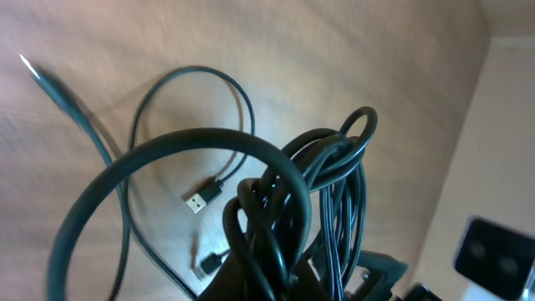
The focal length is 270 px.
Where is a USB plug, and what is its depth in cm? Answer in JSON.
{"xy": [209, 192], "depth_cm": 23.6}
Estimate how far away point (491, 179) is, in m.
0.634
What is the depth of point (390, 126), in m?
0.428
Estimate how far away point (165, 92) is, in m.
0.195
